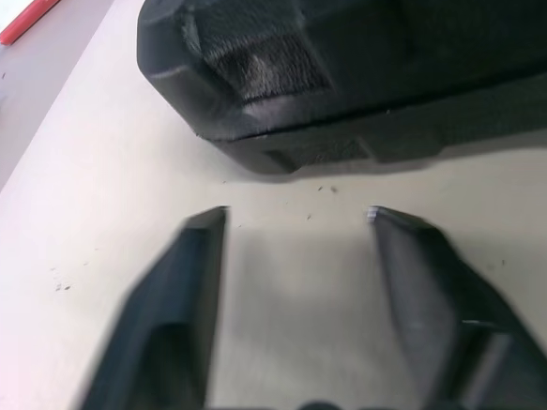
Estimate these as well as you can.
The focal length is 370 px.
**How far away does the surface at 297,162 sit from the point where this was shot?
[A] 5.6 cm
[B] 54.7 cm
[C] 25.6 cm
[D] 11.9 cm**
[D]

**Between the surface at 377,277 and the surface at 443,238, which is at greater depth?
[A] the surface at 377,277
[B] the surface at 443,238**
[A]

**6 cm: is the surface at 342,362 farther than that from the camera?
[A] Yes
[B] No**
[A]

